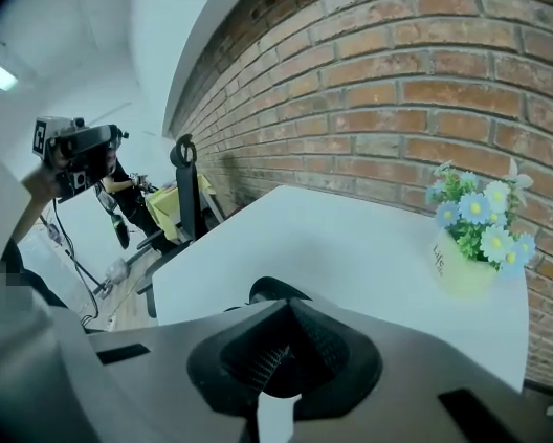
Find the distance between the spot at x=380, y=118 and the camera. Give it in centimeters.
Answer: 26.8 centimeters.
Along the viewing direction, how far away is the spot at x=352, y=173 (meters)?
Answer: 0.405 meters.
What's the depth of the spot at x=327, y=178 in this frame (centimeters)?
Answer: 48.5 centimeters.
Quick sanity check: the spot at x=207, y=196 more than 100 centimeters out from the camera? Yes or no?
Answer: Yes.
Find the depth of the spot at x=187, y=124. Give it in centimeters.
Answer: 120.1 centimeters.
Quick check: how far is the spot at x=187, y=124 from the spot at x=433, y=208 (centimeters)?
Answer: 170.6 centimeters.
